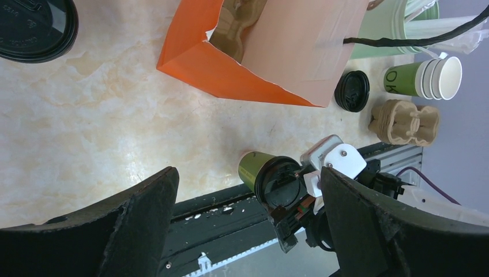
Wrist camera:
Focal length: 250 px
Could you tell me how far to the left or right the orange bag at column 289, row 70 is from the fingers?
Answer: Right by 46 mm.
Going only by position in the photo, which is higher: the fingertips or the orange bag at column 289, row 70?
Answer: The orange bag at column 289, row 70.
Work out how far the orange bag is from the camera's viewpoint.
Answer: Approximately 278 mm.
